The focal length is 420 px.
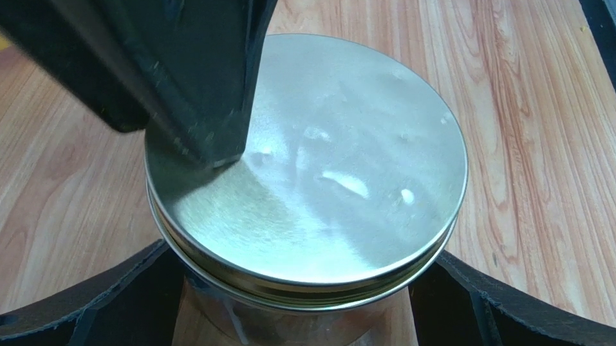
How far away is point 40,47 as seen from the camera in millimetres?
80

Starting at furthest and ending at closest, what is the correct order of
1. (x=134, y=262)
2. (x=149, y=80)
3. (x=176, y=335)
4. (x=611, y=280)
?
(x=611, y=280) > (x=176, y=335) > (x=134, y=262) > (x=149, y=80)

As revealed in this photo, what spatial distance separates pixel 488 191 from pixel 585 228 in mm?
42

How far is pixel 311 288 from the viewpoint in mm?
83

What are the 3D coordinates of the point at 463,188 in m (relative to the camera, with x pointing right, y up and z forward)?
(0.037, -0.004, 0.100)

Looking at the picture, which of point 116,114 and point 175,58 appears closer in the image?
point 175,58

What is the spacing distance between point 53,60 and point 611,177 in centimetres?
22.3

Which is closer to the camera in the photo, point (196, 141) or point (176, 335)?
point (196, 141)

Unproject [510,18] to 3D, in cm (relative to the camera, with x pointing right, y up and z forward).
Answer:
(12.1, 9.2, 25.7)

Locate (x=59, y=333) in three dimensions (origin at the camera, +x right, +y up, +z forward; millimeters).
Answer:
(-42, -27, 68)

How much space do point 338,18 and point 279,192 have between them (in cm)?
17.7

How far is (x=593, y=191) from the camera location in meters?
0.189

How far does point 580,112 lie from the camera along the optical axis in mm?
218

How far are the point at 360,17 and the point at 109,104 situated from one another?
18.2 cm

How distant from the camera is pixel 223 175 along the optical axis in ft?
0.316

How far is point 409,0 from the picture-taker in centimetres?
25.9

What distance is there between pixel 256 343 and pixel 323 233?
61mm

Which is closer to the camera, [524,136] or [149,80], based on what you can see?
[149,80]

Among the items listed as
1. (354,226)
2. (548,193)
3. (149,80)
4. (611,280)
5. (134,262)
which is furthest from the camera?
(548,193)

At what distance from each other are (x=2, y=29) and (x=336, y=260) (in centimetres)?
7.6

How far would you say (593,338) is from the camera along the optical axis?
0.064 metres

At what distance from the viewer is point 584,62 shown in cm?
24.0

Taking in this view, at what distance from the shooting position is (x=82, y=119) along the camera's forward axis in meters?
0.188
